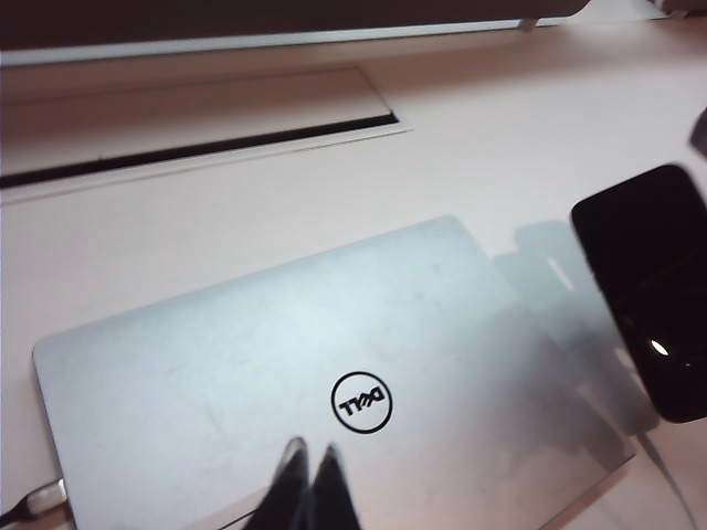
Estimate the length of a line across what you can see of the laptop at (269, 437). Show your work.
Physical size ≈ 32.5 cm
Opposite edges: (69, 497), (560, 351)
Apparent size = √((560 - 69)² + (497 - 351)²) = 512 px
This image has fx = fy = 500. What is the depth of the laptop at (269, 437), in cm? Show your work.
Distance from the camera = focal length × physical size / apparent size = 500 × 32.5 / 512 = 31.7 cm
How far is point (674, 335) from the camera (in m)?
0.324
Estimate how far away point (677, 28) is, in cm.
90.9
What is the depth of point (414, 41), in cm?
63.7
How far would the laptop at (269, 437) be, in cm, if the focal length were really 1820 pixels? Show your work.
Distance from the camera = focal length × physical size / apparent size = 1820 × 32.5 / 512 = 115.5 cm
